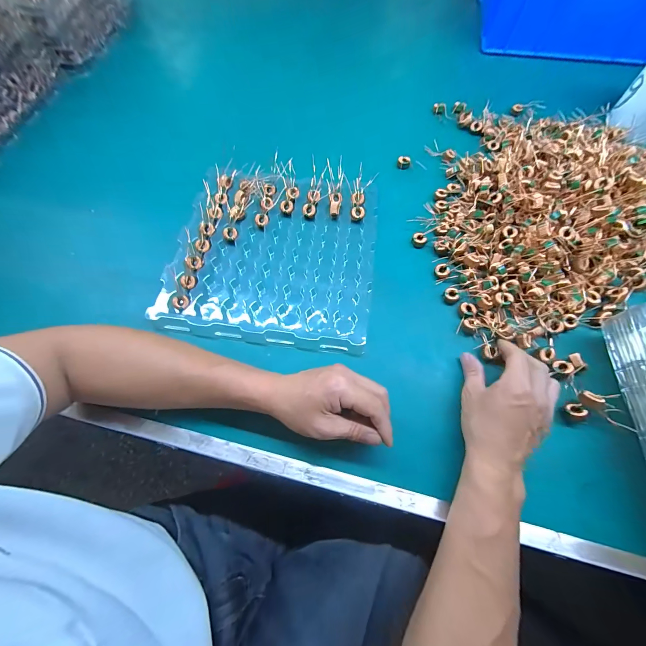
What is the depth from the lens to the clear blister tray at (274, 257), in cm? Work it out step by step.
Edge pixels: (144, 314), (370, 314)
Actual size across the line of sight ≈ 33.3 cm
Apparent size = 370 − 144 = 226 px
Focal length ≈ 290 px
Depth = focal length × actual size ÷ apparent size = 290 × 33.3 ÷ 226 = 42.7 cm
